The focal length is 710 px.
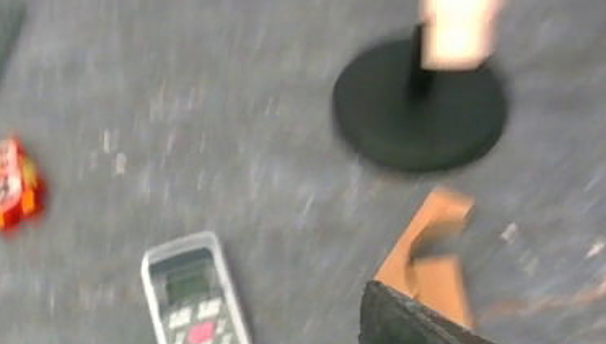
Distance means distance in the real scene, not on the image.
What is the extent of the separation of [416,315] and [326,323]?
1.063 feet

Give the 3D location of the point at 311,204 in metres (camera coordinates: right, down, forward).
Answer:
(0.004, 0.022, 0.485)

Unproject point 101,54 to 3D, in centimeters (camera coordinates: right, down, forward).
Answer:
(-16.8, -9.9, 57.6)

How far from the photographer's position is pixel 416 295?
1.385 ft

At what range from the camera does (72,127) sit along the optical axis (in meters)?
0.537

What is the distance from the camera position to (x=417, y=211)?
47.8 cm

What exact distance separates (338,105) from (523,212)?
0.139 m

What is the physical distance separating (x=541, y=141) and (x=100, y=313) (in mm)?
311

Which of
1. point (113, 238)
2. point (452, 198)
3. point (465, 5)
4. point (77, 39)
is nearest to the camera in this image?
point (465, 5)

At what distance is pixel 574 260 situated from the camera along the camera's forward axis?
0.454 meters

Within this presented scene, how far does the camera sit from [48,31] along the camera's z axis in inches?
23.45

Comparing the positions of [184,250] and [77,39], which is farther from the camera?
[77,39]

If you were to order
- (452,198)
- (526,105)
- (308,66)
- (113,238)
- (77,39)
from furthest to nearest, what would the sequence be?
1. (77,39)
2. (308,66)
3. (526,105)
4. (113,238)
5. (452,198)

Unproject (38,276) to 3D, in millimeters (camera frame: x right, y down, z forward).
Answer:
(-186, 73, 470)

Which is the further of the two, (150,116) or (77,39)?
(77,39)

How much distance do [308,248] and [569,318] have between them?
0.507 ft

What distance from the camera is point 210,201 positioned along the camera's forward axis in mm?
493

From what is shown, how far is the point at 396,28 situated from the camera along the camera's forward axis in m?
0.560

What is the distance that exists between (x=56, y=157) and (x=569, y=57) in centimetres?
37.3

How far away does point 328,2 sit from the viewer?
58.2 cm

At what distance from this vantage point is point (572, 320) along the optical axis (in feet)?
1.425

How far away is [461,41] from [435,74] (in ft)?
0.556
